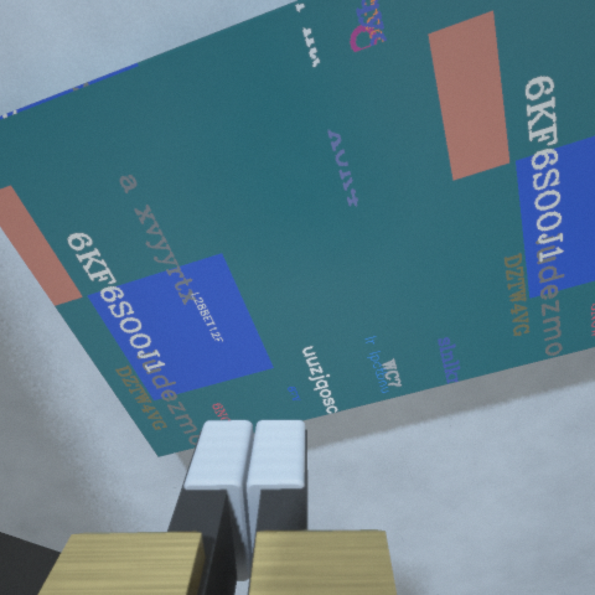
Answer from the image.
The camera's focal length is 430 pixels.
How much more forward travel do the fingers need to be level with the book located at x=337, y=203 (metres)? Around 0.074 metres to go.
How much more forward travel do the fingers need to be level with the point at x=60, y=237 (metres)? Around 0.074 metres to go.
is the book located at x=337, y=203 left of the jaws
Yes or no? no
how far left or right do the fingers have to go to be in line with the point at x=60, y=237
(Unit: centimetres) Close to 7.4 centimetres to the left.
